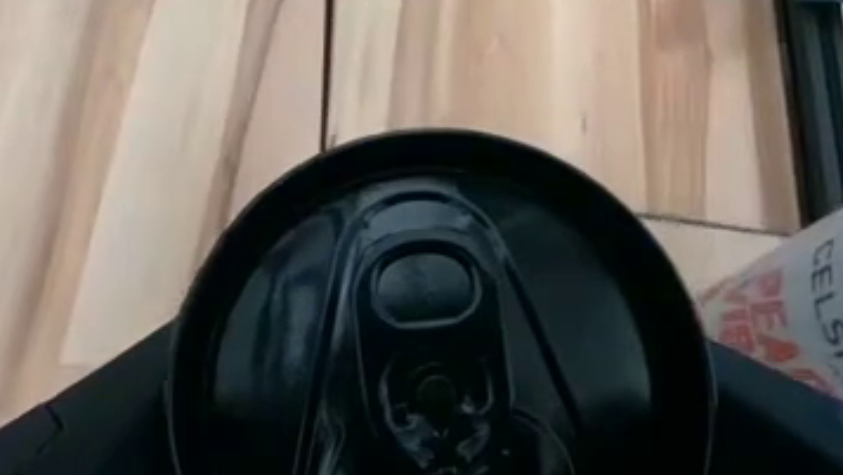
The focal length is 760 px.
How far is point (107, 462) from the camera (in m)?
0.066
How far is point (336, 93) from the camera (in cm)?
34.0
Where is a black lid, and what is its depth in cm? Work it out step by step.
Pixel: (440, 376)
Opposite edges: (173, 378), (709, 378)
Size in the image = 709 - 173 = 536 px
Real size ≈ 5.8 cm
Depth = focal length · real size / size in the image = 760 · 5.8 / 536 = 8.2 cm
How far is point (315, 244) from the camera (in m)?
0.085
